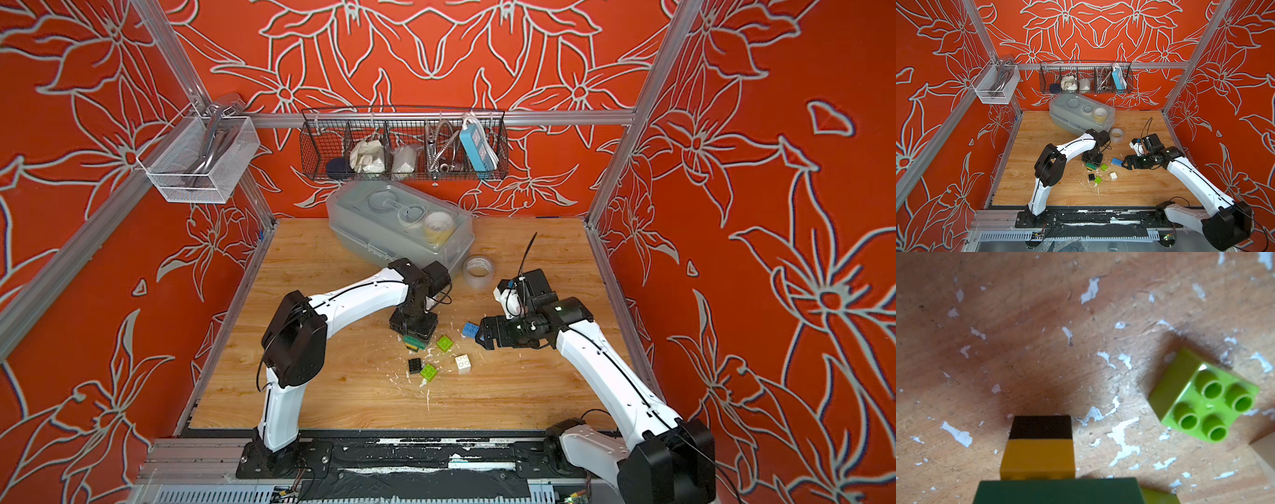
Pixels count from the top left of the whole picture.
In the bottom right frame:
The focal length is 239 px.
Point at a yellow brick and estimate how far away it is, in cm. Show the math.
Pixel: (1038, 461)
Edges: (1002, 459), (1074, 459)
Apparent size = 1074 - 1002 = 72 px
Physical size: about 3.2 cm
Depth = focal length * physical size / apparent size = 239 * 3.2 / 72 = 10.6 cm
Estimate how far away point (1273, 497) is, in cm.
16.3
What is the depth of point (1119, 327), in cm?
11.1
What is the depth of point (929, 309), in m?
0.107
